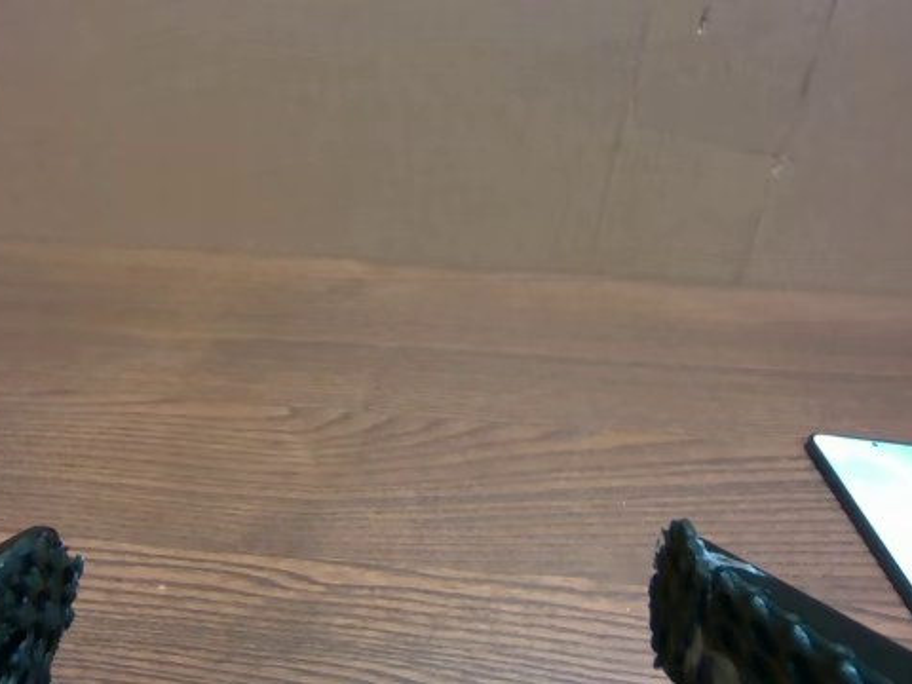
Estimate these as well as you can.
<question>Along the approach direction, how far must the gripper still advance to reach the phone at column 907, row 494? [cm] Round it. Answer in JSON.</question>
<answer>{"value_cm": 20}</answer>
<question>Which way is the phone at column 907, row 494, left or right of the gripper jaws? Answer in JSON.</question>
<answer>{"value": "right"}</answer>
